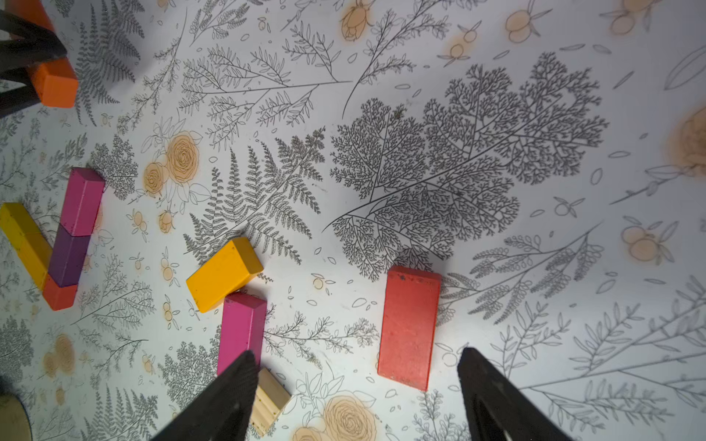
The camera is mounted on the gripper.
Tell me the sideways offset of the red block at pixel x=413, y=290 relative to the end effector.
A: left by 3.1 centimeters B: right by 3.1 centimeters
B
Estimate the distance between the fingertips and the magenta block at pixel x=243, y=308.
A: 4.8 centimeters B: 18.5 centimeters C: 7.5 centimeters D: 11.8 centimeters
D
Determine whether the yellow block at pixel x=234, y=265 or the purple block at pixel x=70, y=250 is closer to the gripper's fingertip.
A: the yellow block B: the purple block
A
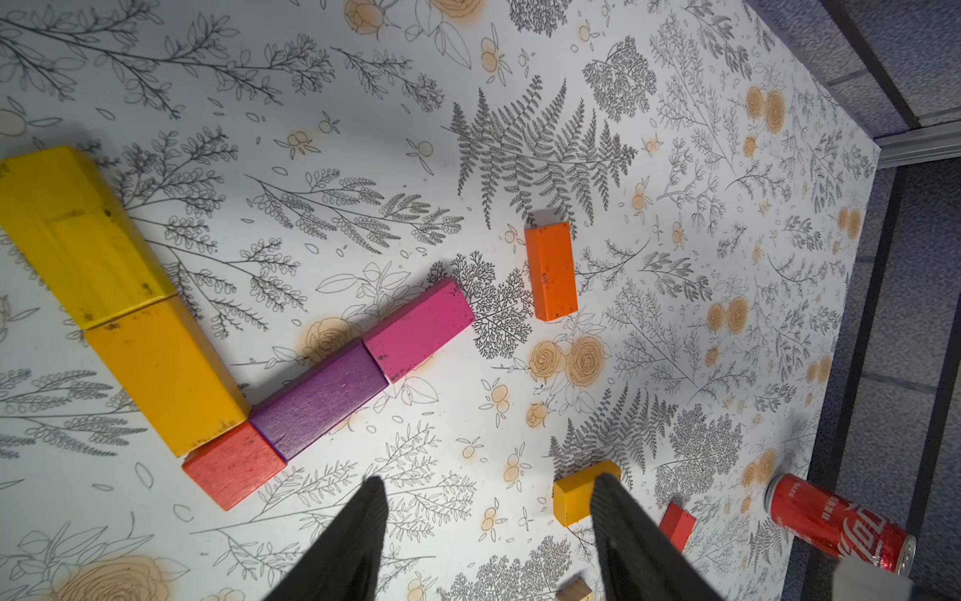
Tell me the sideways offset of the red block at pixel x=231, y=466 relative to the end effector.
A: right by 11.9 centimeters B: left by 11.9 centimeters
B
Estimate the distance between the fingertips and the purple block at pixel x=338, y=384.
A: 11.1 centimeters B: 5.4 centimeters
A
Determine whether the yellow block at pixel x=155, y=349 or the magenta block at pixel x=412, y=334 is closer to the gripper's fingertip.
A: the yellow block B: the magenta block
B
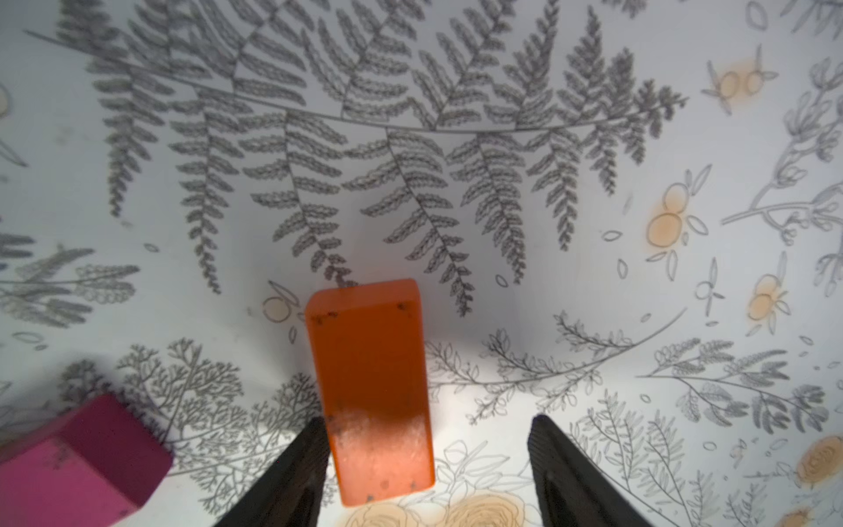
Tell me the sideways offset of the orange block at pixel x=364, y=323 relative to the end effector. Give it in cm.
Left by 1.5 centimeters
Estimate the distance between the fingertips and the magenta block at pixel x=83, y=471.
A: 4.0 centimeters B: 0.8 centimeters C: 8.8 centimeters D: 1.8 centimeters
C
